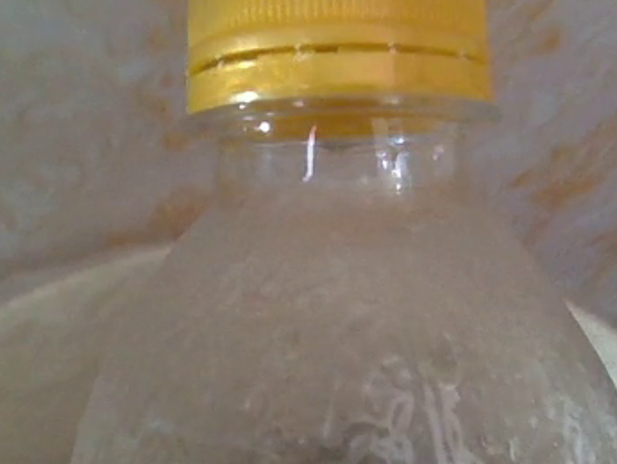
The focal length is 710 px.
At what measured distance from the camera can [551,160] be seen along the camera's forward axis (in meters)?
0.23

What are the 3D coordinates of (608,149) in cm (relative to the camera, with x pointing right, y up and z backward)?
(10.4, 2.8, -23.7)

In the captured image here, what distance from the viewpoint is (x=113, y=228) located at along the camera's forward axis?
0.18 meters

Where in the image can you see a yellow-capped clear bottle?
[342,355]

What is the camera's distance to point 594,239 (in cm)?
30.3

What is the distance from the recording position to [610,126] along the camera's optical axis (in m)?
0.23

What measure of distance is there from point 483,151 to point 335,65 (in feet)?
0.52

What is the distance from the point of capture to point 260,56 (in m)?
0.06

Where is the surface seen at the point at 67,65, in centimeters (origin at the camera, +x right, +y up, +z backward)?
(-4.4, 3.1, -13.4)

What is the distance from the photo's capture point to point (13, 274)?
179 millimetres

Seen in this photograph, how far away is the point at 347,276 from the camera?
0.06m

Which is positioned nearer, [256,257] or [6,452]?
[256,257]

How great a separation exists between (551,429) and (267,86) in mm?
39

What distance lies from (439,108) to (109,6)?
81mm

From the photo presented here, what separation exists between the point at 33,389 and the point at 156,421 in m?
0.14

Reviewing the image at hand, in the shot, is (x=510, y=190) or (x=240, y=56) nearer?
(x=240, y=56)

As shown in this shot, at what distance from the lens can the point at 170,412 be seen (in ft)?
0.20

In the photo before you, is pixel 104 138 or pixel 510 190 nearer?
pixel 104 138
